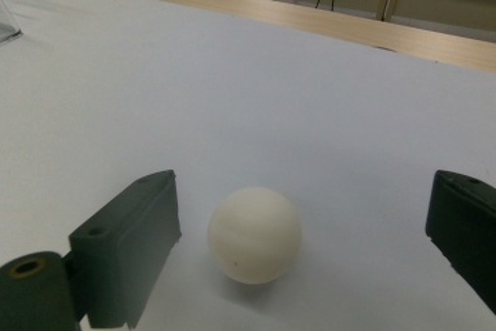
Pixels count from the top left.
How much jaw opening does the small cream-white ball at (255, 233) require (centimeters)?
3.8 cm
Roughly how far is the small cream-white ball at (255, 233) from the white table sheet at (314, 104) in the actual scene (centimeters)?
13.0 cm
